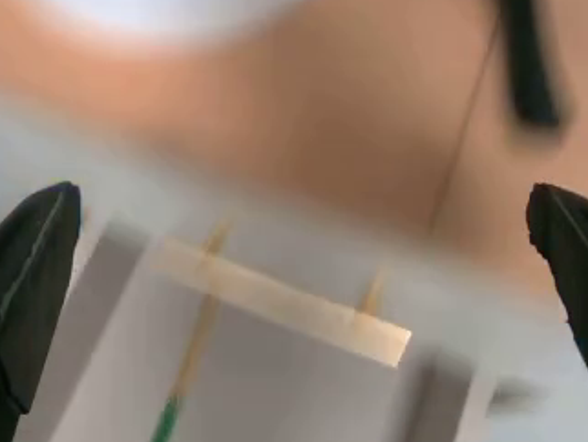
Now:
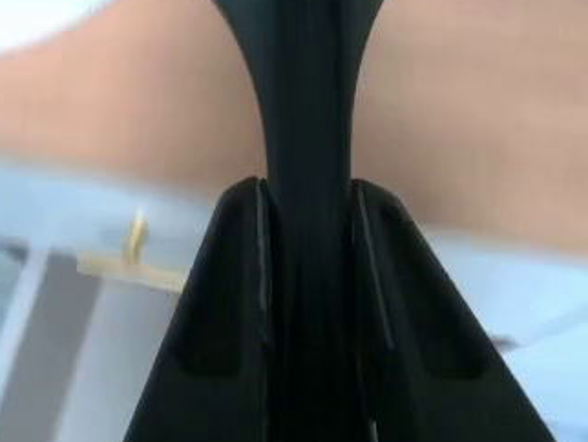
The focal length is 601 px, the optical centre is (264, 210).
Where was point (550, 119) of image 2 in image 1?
out of view
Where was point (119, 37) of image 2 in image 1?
[263, 63]
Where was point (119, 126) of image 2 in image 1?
[253, 156]
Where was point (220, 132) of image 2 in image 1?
[352, 179]
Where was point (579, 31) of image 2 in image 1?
out of view
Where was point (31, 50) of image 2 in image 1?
[174, 60]
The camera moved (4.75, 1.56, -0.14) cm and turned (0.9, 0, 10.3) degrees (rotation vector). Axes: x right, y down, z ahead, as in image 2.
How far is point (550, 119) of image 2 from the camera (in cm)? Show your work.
In image 1: out of view, so can't triangulate
Estimated depth ≈ 23.2 cm
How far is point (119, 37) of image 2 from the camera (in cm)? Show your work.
In image 1: (263, 63)
Lens distortion: small
With the camera's turn undone = (263, 63) rotated by (-0.9, 0, -10.3) degrees = (238, 75)
Shift in x = 238 - 119 = 119 px
Pixels from centre = 238 - 264 = -26 px
Depth = (focal length × move right - pixels from centre × move ahead) / shift = (601 × 4.75 - (-26) × (-0.14)) / 119 = (2854.75 - 3.64) / 119 = 2851.11 / 119 = 24.0 cm
